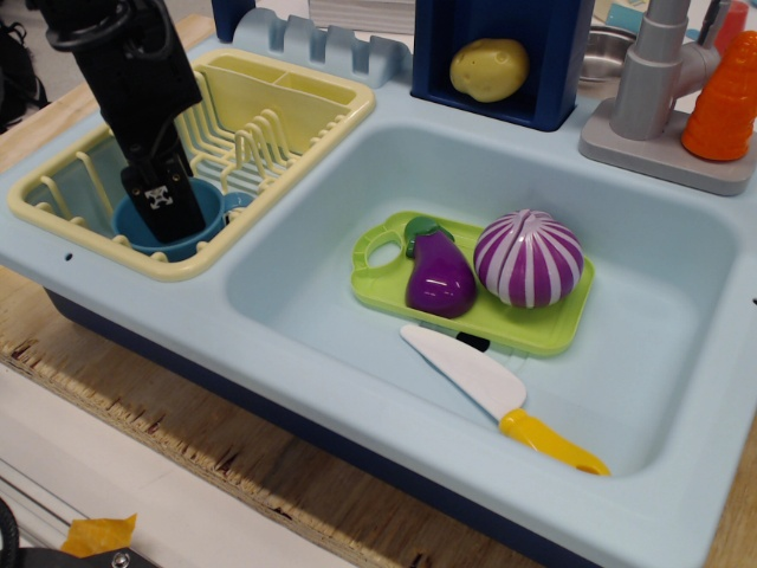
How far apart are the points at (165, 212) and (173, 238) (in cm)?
1.7
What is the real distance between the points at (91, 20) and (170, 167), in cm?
7.1
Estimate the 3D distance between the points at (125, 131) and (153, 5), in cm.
6.0
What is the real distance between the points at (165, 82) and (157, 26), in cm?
2.7
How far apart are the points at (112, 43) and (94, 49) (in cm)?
0.9
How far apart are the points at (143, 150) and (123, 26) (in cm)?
5.5
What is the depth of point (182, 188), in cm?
35.2
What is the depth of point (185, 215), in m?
0.372
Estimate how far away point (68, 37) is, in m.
0.319
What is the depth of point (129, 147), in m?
0.331
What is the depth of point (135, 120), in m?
0.349
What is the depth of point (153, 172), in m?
0.334
